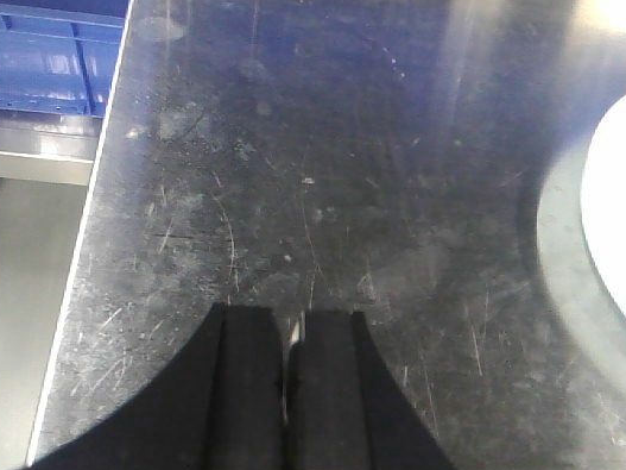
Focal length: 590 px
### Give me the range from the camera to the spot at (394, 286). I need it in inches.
I'd estimate 10.2 inches.

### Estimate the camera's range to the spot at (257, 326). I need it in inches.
It's about 4.2 inches away.

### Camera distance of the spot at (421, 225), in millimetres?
I'd say 275 millimetres.

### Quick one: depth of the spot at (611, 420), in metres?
Depth: 0.247 metres.

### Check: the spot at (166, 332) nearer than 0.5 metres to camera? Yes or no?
Yes

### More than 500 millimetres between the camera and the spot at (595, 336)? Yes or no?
No

